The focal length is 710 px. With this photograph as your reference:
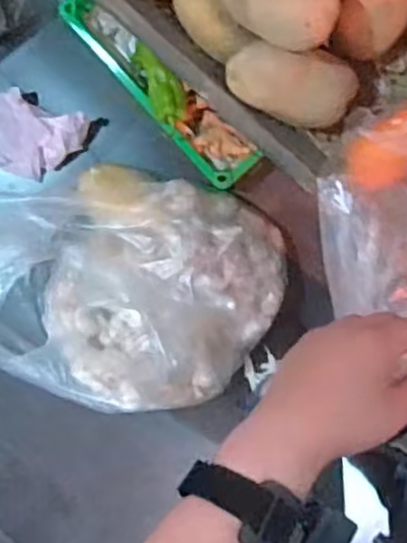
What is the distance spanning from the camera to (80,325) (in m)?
1.26

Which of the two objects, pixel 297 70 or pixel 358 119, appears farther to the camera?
pixel 358 119

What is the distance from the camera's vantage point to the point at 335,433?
1.419ft

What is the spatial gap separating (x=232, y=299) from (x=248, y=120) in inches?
24.43

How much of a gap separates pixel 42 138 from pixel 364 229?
2.698ft

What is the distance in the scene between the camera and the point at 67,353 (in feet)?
4.13

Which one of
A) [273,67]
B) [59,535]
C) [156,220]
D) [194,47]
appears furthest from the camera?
[59,535]

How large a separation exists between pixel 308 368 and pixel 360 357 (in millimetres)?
36

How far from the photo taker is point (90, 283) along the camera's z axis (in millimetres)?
1127

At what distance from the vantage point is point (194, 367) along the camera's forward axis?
48.94 inches

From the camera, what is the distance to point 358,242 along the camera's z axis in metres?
0.59

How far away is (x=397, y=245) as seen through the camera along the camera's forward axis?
58.1 centimetres

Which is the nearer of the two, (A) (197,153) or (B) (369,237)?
(B) (369,237)

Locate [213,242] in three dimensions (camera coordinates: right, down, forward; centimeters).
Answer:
(2.0, -4.8, 116.2)

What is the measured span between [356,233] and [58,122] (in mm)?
778

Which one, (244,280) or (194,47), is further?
(244,280)

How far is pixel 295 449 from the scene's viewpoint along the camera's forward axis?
1.370 feet

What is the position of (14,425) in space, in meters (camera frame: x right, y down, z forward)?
(-0.350, 0.286, 1.453)

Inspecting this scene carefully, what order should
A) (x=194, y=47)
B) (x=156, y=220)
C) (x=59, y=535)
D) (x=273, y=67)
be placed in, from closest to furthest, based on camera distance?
1. (x=273, y=67)
2. (x=194, y=47)
3. (x=156, y=220)
4. (x=59, y=535)

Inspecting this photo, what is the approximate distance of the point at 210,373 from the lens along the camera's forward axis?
49.27 inches

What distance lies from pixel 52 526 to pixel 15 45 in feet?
2.95

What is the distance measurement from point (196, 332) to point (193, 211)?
0.20 meters

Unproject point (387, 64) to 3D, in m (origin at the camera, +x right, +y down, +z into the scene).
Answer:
(0.170, -0.191, 0.629)
